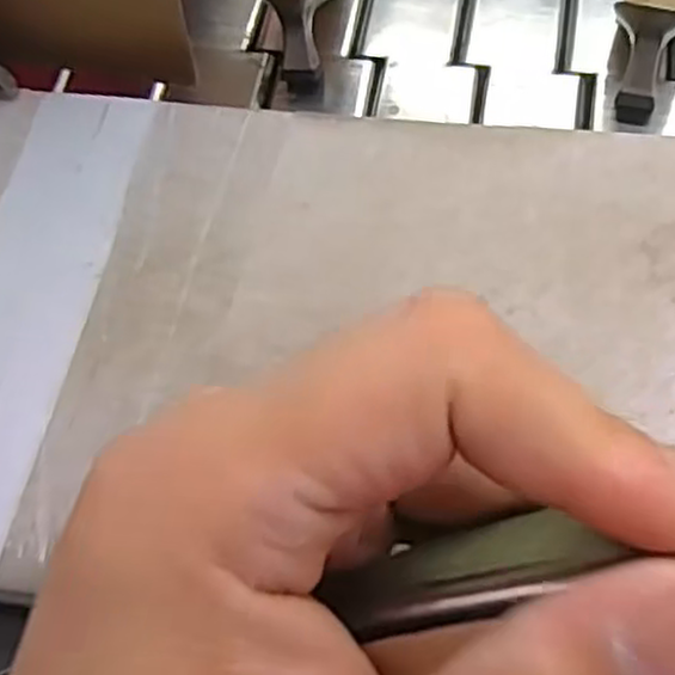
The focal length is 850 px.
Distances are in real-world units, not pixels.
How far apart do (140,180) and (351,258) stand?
0.403 feet

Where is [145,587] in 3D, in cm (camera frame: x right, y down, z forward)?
(-2.2, 2.9, 10.8)

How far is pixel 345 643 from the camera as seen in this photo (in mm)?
119

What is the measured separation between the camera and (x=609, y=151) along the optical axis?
0.40 meters

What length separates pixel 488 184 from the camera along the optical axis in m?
0.41

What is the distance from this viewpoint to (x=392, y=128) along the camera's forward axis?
42.9 cm

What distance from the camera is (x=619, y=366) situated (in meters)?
0.37

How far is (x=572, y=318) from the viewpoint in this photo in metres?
0.38

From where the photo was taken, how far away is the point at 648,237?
15.11 inches

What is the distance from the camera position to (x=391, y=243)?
399 mm

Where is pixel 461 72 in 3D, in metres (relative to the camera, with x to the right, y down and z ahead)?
(0.076, -0.162, 0.500)

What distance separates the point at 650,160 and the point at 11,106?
13.20 inches

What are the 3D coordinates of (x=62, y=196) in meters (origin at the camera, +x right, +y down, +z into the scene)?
(-0.135, -0.073, 0.443)

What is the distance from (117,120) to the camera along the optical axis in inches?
18.03
